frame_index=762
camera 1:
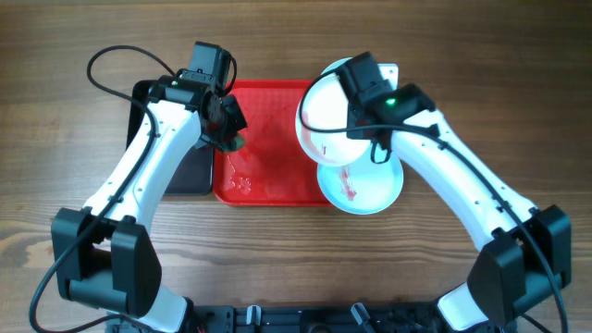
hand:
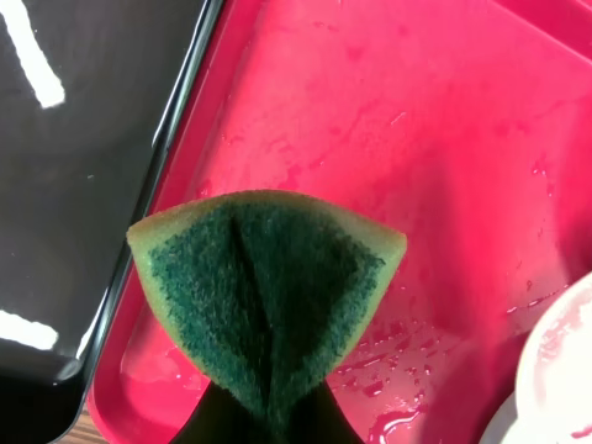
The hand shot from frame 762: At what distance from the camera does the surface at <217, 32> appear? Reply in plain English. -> From where the picture was taken, the surface at <217, 32> is about 172 mm away.
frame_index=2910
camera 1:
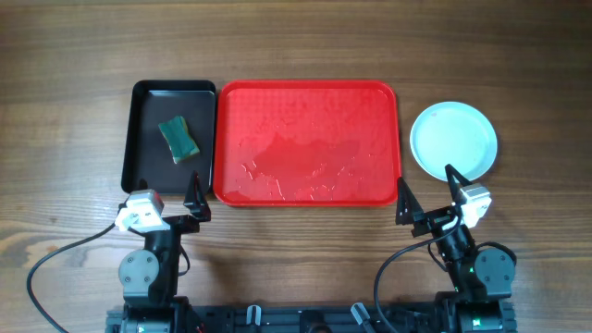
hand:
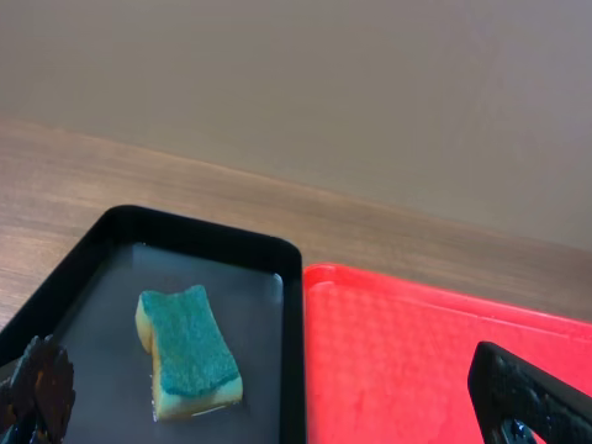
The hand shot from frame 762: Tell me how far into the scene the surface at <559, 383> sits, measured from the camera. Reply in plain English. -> From where the picture was taken, the surface at <559, 383> is about 247 mm away.
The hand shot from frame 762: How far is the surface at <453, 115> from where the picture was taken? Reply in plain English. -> Looking through the camera, the surface at <453, 115> is about 210 mm away.
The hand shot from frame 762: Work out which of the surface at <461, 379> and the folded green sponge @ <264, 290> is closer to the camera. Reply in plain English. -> Looking at the surface at <461, 379> and the folded green sponge @ <264, 290>, what sits nearer the lens is the folded green sponge @ <264, 290>.
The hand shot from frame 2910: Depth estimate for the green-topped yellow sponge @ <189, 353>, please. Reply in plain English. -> The green-topped yellow sponge @ <189, 353> sits 262 mm from the camera.
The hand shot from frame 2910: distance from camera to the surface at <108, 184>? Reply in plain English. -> Looking through the camera, the surface at <108, 184> is about 477 mm away.
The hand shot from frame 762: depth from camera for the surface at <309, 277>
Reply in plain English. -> The range from the camera to the surface at <309, 277> is 79 mm.
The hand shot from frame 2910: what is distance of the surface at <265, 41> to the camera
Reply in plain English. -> The distance from the camera to the surface at <265, 41> is 524 mm.
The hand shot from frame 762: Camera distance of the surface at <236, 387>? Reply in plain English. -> The range from the camera to the surface at <236, 387> is 72 mm.
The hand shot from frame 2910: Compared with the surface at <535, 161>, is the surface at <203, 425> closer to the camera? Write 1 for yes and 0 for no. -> 1
